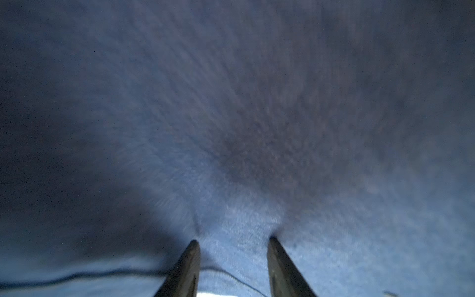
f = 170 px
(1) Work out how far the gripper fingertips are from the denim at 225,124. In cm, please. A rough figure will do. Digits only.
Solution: 7
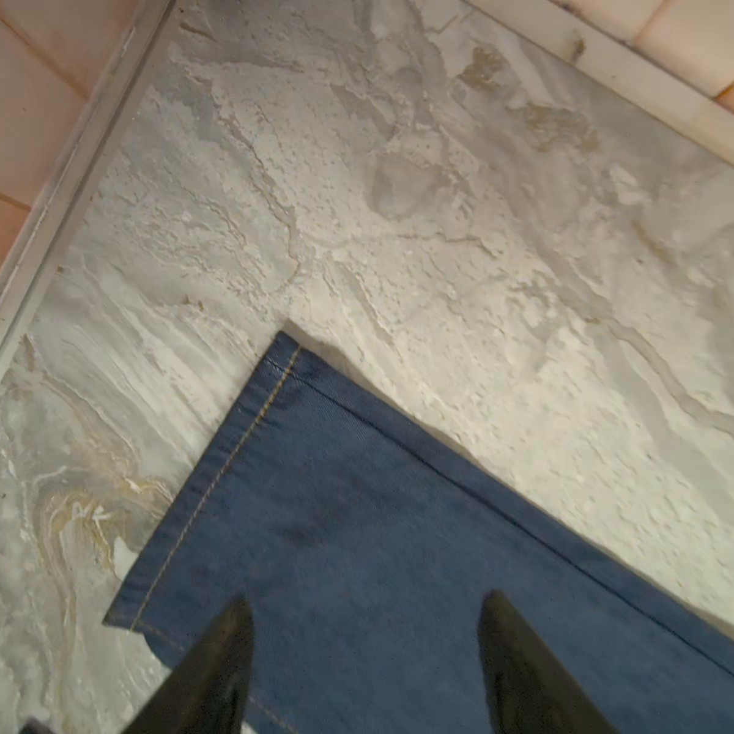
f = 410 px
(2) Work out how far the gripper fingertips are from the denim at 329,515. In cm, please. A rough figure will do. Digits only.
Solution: 11
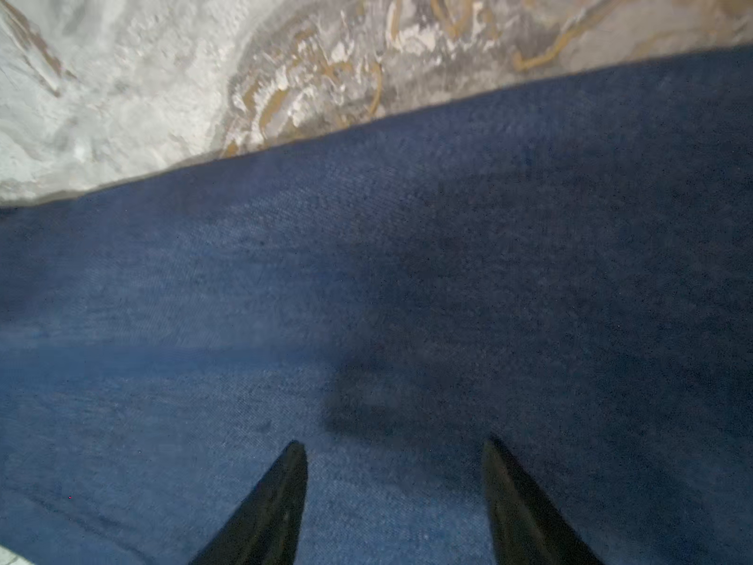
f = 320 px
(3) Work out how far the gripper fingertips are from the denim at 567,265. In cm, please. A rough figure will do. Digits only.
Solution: 7
